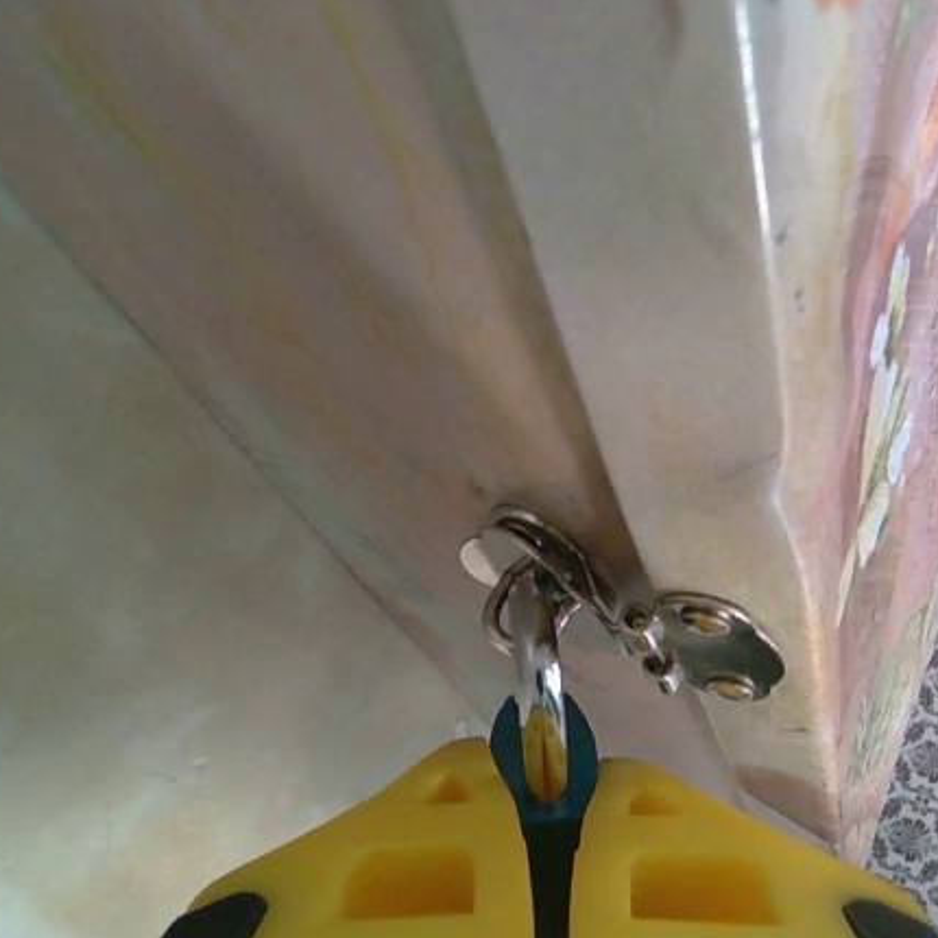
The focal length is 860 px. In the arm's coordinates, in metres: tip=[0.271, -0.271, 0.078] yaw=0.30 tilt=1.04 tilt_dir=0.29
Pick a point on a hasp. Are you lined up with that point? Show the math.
Hasp: pixel (712, 646)
Going straight down, the gripper lands at: (178, 633)
Error right in the picture ≈ 0.010 m
Error up in the picture ≈ 0.020 m
Picture right, in the arm's axes = (cos(yaw), sin(yaw)) = (cos(0.30), sin(0.30)) = (0.955, 0.296)
Picture up, in the arm's axes = (-sin(yaw), cos(yaw)) = (-0.296, 0.955)
Move = error right × picture right + error up × picture up = 0.010 × (0.955, 0.296) + 0.020 × (-0.296, 0.955) = (0.004, 0.022) m
New position = tip + move = (0.271, -0.271) + (0.004, 0.022) = (0.275, -0.249) m
Distance to move = √(0.004² + 0.022²) = 0.022 m
Lined up (within 0.02 m)? 0.022 ≥ 0.02, so no
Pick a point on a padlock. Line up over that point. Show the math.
Padlock: pixel (544, 755)
Going straight down, the gripper lands at: (178, 633)
Error right in the picture ≈ -0.006 m, ignoring height (the point only appears right of the landing spot because of the viewpoint)
Error up in the picture ≈ 0.014 m, ignoring height (the point only appears below the landing spot because of the viewpoint)
Picture right, in the arm's axes = (cos(yaw), sin(yaw)) = (cos(0.30), sin(0.30)) = (0.955, 0.296)
Picture up, in the arm's axes = (-sin(yaw), cos(yaw)) = (-0.296, 0.955)
Move = error right × picture right + error up × picture up = -0.006 × (0.955, 0.296) + 0.014 × (-0.296, 0.955) = (-0.010, 0.012) m
New position = tip + move = (0.271, -0.271) + (-0.010, 0.012) = (0.261, -0.259) m
Distance to move = √((-0.010)² + 0.012²) = 0.016 m
Lined up before the move (within 0.02 m)? 0.016 < 0.02, so yes
